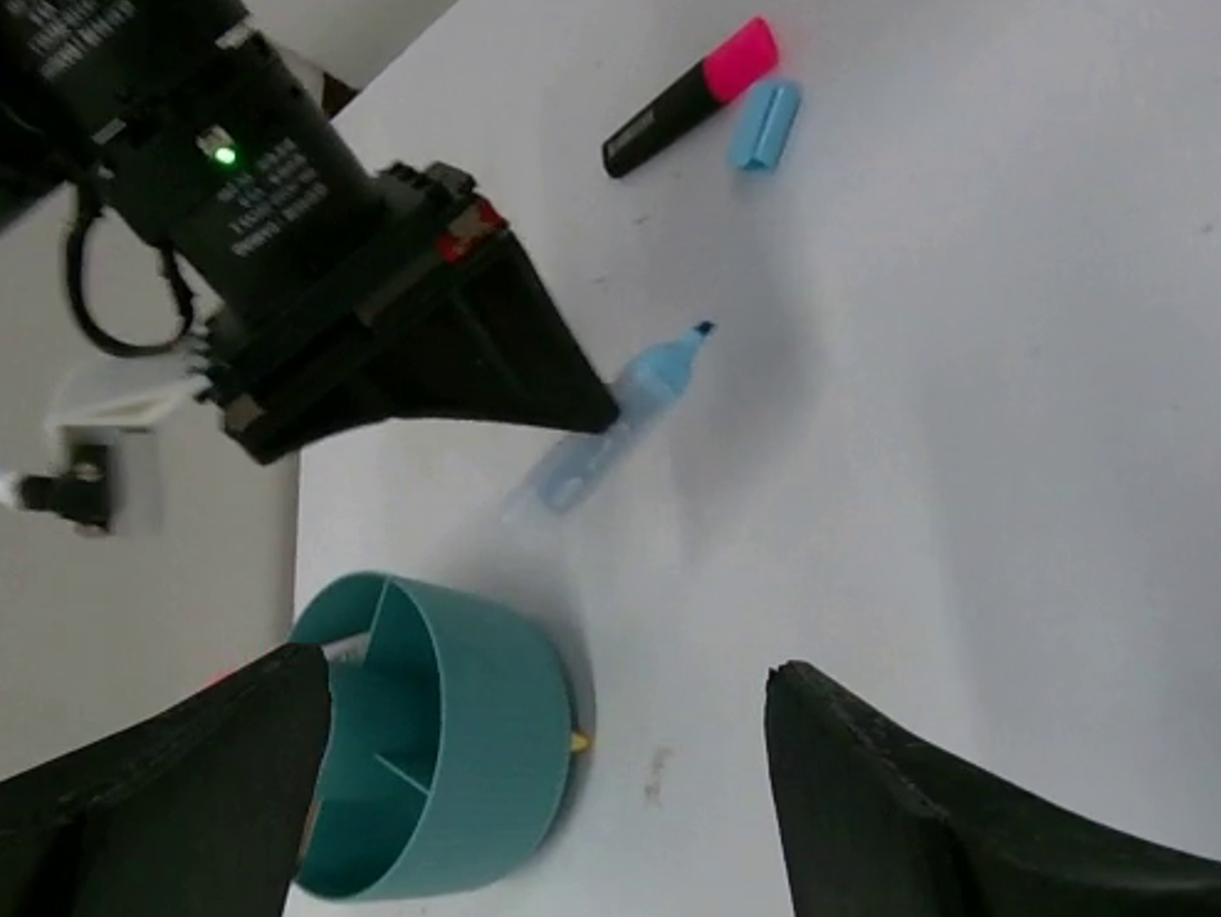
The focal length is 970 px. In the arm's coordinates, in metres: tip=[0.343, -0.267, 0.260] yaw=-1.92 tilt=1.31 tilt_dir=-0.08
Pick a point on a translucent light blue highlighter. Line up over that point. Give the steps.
Translucent light blue highlighter: pixel (656, 379)
Spot straight below the gripper: (1082, 791)
Error right in the image ≈ -0.090 m
Error up in the image ≈ 0.143 m
Image right, in the arm's axes = (cos(yaw), sin(yaw)) = (cos(-1.92), sin(-1.92)) = (-0.342, -0.940)
Image up, in the arm's axes = (-sin(yaw), cos(yaw)) = (0.940, -0.342)
Move = error right × image right + error up × image up = -0.090 × (-0.342, -0.940) + 0.143 × (0.940, -0.342) = (0.165, 0.036) m
New position = tip + move = (0.343, -0.267) + (0.165, 0.036) = (0.508, -0.231) m
Distance to move = √(0.165² + 0.036²) = 0.169 m
Lined up already (within 0.02 m)? 0.169 ≥ 0.02, so no
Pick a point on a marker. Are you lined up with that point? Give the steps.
Marker: pixel (747, 55)
Spot straight below the gripper: (1082, 791)
Error right in the image ≈ -0.090 m
Error up in the image ≈ 0.345 m
Image right, in the arm's axes = (cos(yaw), sin(yaw)) = (cos(-1.92), sin(-1.92)) = (-0.342, -0.940)
Image up, in the arm's axes = (-sin(yaw), cos(yaw)) = (0.940, -0.342)
Move = error right × image right + error up × image up = -0.090 × (-0.342, -0.940) + 0.345 × (0.940, -0.342) = (0.355, -0.033) m
New position = tip + move = (0.343, -0.267) + (0.355, -0.033) = (0.698, -0.300) m
Distance to move = √(0.355² + (-0.033)²) = 0.357 m
Lined up (within 0.02 m)? 0.357 ≥ 0.02, so no
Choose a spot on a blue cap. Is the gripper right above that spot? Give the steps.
Blue cap: pixel (769, 107)
Spot straight below the gripper: (1082, 791)
Error right in the image ≈ -0.082 m
Error up in the image ≈ 0.311 m
Image right, in the arm's axes = (cos(yaw), sin(yaw)) = (cos(-1.92), sin(-1.92)) = (-0.342, -0.940)
Image up, in the arm's axes = (-sin(yaw), cos(yaw)) = (0.940, -0.342)
Move = error right × image right + error up × image up = -0.082 × (-0.342, -0.940) + 0.311 × (0.940, -0.342) = (0.320, -0.029) m
New position = tip + move = (0.343, -0.267) + (0.320, -0.029) = (0.663, -0.296) m
Distance to move = √(0.320² + (-0.029)²) = 0.321 m
Lined up (within 0.02 m)? 0.321 ≥ 0.02, so no
